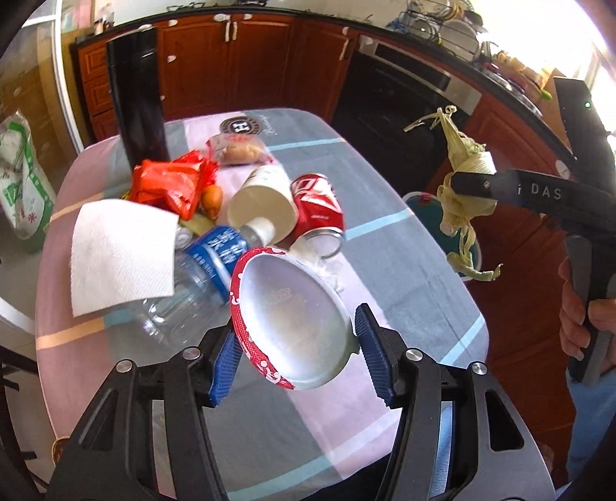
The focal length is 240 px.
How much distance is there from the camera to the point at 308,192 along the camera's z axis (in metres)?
0.264

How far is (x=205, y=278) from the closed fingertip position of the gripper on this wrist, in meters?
0.091

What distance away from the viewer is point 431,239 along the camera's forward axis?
1.101ft

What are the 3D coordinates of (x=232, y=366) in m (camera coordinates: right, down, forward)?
(-0.029, 0.048, 0.087)

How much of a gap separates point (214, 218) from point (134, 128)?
6.35 inches

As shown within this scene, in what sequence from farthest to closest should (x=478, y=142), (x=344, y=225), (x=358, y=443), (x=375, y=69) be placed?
(x=375, y=69)
(x=478, y=142)
(x=344, y=225)
(x=358, y=443)

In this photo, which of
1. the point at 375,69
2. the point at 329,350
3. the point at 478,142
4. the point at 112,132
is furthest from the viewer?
the point at 112,132

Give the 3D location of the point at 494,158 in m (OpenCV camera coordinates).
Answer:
(0.555, -0.264, 0.469)

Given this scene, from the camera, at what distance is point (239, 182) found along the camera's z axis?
32.4cm

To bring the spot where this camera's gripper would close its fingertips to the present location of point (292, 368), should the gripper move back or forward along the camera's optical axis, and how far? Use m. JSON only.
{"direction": "back", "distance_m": 0.036}

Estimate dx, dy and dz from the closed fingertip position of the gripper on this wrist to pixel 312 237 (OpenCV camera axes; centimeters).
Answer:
(1.2, -4.8, 10.4)

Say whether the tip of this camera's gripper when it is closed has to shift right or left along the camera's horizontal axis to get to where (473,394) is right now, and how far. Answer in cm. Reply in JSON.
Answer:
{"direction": "right", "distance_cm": 5.4}

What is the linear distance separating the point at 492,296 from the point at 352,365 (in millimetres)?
708

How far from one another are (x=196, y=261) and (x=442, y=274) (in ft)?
1.035

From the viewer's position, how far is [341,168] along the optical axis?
0.388 meters

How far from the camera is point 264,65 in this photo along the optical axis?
1.077m

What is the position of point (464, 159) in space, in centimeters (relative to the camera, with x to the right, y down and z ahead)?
(15.1, -8.4, 16.8)

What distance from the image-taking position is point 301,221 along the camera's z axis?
244mm

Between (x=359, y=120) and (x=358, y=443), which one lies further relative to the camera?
(x=359, y=120)

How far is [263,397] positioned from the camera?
182 millimetres

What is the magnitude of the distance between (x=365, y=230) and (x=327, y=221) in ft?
0.308

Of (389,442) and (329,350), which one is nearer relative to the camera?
(329,350)

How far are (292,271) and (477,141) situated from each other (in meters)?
0.728

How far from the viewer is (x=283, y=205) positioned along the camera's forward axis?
23.6 cm

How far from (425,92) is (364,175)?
0.539 m

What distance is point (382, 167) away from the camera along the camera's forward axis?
0.909 meters

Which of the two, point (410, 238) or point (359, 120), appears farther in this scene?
point (359, 120)
